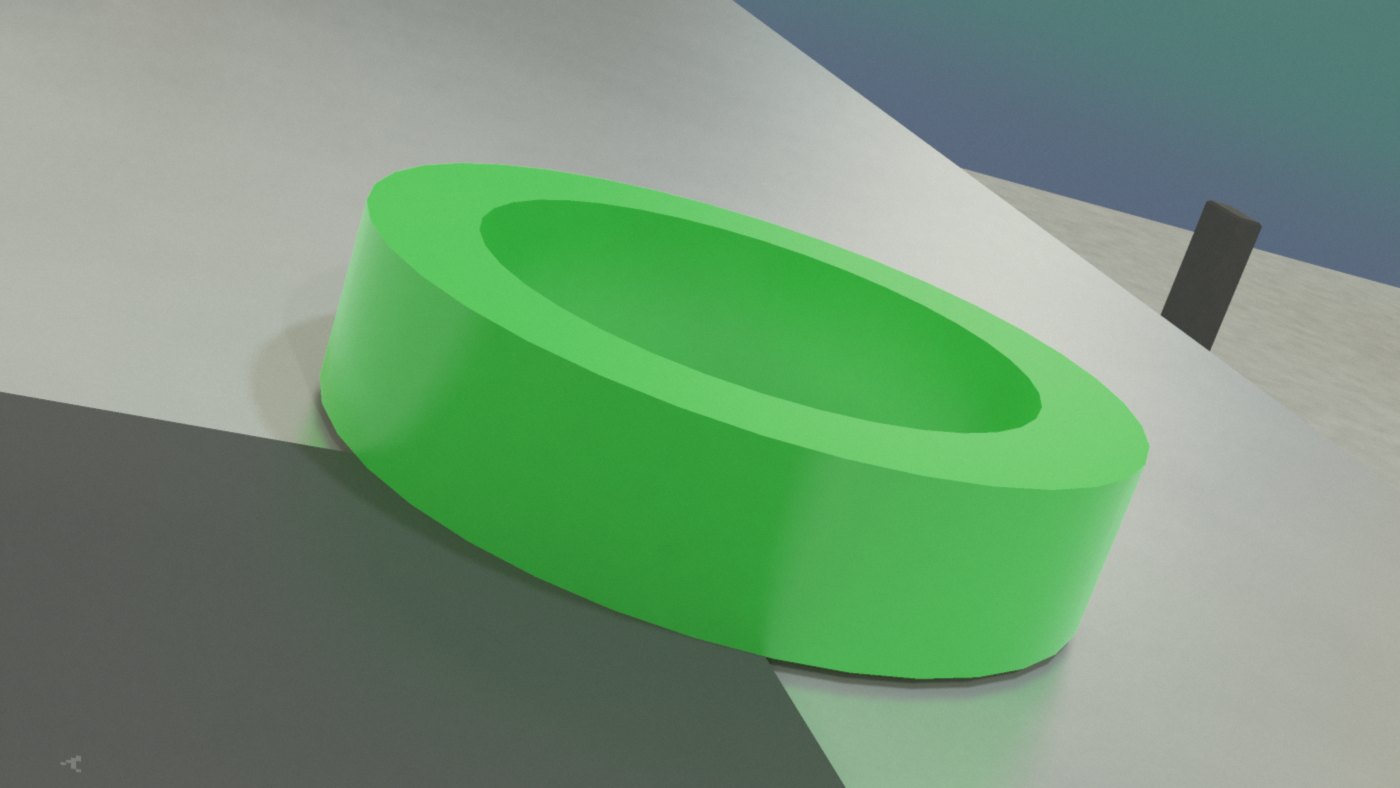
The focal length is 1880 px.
What's the distance to pixel [816, 494] from the camera position? Reply in plain English.
In camera coordinates, pixel [816, 494] has a depth of 0.196 meters.
What's the distance to pixel [922, 275] from the camera position? Reply in plain English.
In camera coordinates, pixel [922, 275] has a depth of 0.418 meters.
What's the distance to pixel [666, 195] from the camera position? Reply in plain English.
In camera coordinates, pixel [666, 195] has a depth of 0.289 meters.
What's the distance to pixel [587, 531] from the camera position? Reply in plain English.
In camera coordinates, pixel [587, 531] has a depth of 0.200 meters.
What's the distance to pixel [647, 787] from the camera position? Reply in plain English.
In camera coordinates, pixel [647, 787] has a depth of 0.169 meters.
